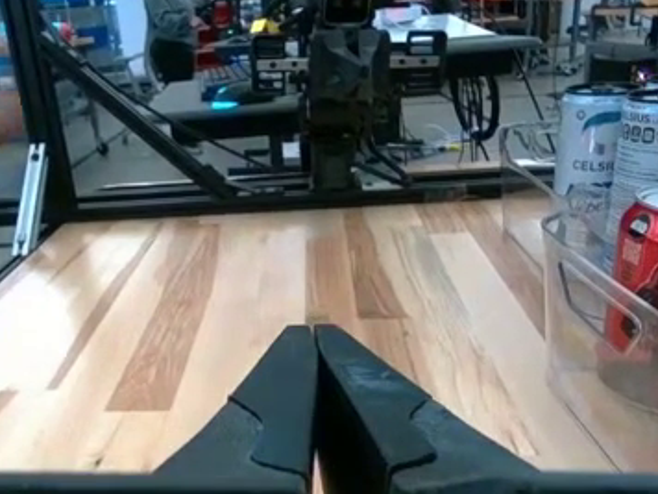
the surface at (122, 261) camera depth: 630 millimeters.
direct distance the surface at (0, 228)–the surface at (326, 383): 797 millimeters.
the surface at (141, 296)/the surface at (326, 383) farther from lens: The surface at (141, 296).
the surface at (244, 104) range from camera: 1193 millimeters.
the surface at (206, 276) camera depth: 586 millimeters.
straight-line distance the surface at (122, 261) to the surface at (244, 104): 641 millimeters.
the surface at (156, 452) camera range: 348 millimeters.
